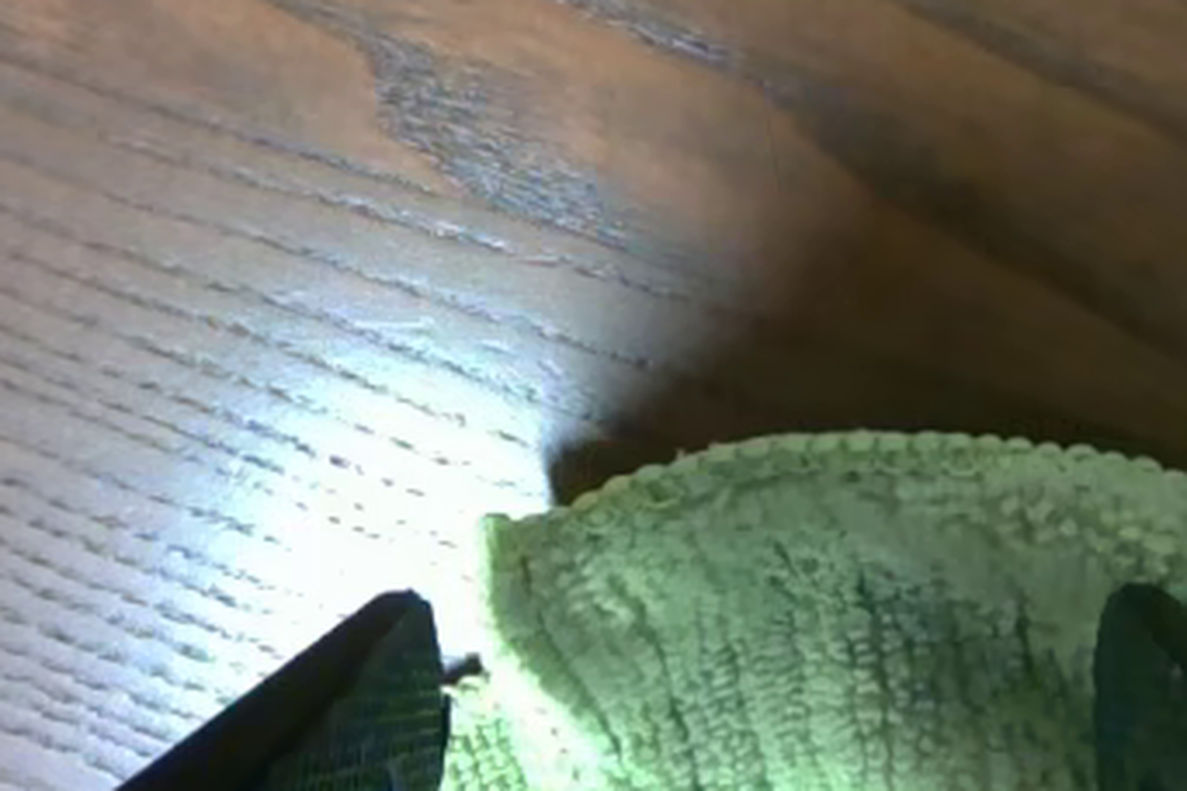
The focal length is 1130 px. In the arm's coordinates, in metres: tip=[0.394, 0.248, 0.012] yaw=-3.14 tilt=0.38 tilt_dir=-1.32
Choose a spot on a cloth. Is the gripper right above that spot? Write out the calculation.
Cloth: pixel (775, 706)
Going straight down, the gripper lands at: (761, 636)
Error right in the image ≈ 0.002 m
Error up in the image ≈ -0.006 m
Image right, in the arm's axes = (cos(yaw), sin(yaw)) = (cos(-3.14), sin(-3.14)) = (-1.000, -0.002)
Image up, in the arm's axes = (-sin(yaw), cos(yaw)) = (0.002, -1.000)
Move = error right * image right + error up * image up = 0.002 * (-1.000, -0.002) + (-0.006) * (0.002, -1.000) = (-0.002, 0.006) m
Goal = tip + move = (0.394, 0.248) + (-0.002, 0.006) = (0.392, 0.254) m
Length of the move = sqrt((-0.002)^2 + 0.006^2) = 0.006 m
Lined up (within 0.02 m)? 0.006 < 0.02, so yes
